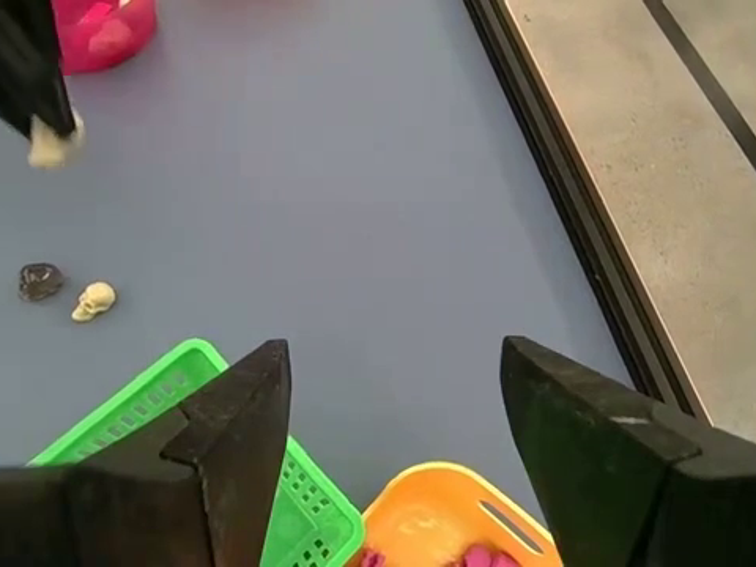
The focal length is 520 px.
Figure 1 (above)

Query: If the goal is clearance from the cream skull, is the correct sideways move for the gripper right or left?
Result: right
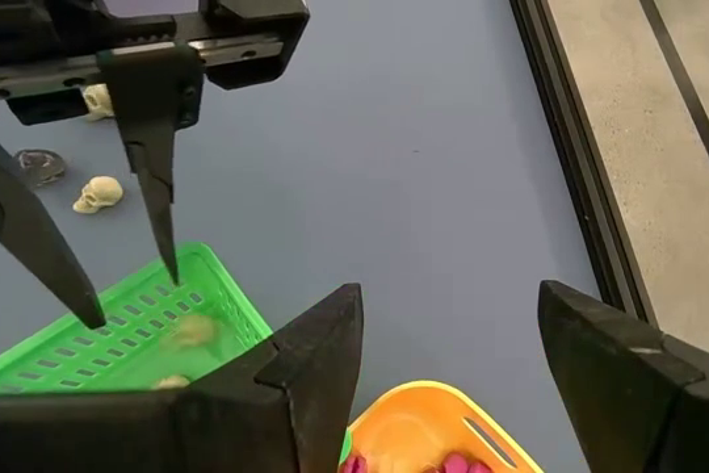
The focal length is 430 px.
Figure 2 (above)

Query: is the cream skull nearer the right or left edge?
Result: left
